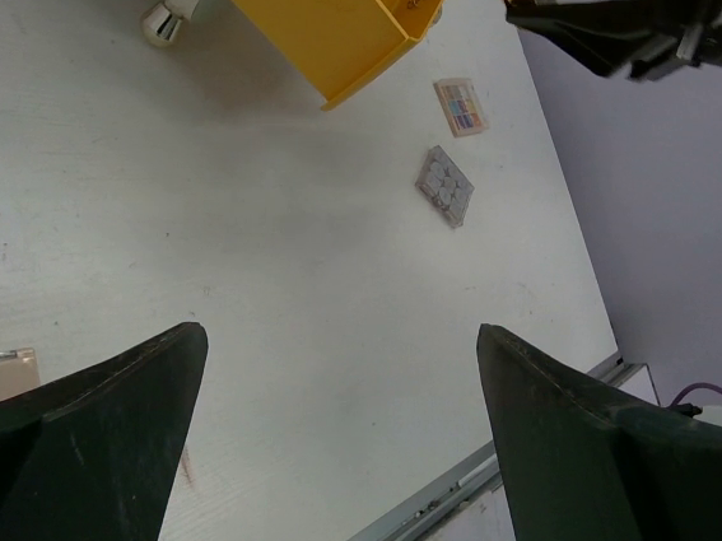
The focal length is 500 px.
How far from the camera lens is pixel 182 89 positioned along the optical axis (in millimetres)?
366

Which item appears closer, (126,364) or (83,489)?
(83,489)

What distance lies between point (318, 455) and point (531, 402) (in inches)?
11.56

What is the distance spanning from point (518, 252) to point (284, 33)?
1.455 ft

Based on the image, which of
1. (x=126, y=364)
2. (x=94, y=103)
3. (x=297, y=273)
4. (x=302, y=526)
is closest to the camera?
(x=126, y=364)

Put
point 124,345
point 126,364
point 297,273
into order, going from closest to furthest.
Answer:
point 126,364 → point 124,345 → point 297,273

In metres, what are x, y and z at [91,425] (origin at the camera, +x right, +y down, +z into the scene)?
(-0.048, 0.028, 0.087)

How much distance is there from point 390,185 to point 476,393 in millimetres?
230

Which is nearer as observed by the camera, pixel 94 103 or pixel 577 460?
pixel 577 460

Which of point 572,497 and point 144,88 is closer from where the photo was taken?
point 572,497

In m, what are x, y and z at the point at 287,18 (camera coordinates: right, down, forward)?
(-0.041, -0.141, 0.279)

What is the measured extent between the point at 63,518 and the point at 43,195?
0.260 meters

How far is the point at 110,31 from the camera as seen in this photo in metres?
0.339

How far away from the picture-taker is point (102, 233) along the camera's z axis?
303 mm

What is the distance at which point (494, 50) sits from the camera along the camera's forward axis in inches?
29.15

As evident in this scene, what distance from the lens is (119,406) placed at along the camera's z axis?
0.319 ft

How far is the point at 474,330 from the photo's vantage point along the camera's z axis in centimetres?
53.4

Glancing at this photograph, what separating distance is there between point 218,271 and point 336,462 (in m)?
0.169

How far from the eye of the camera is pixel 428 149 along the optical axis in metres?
0.561

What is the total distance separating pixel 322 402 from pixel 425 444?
12.0cm

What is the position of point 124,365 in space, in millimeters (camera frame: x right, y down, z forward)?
(-50, 20, 105)

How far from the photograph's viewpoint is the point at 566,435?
8.6 centimetres

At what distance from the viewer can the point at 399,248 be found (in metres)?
0.484
